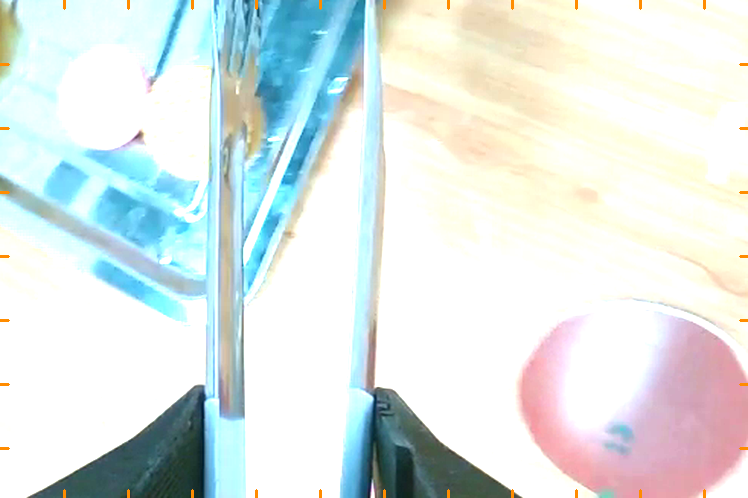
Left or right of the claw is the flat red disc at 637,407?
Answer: Going by the photo, right.
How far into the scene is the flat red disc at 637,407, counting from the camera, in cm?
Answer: I'd say 25.4 centimetres.
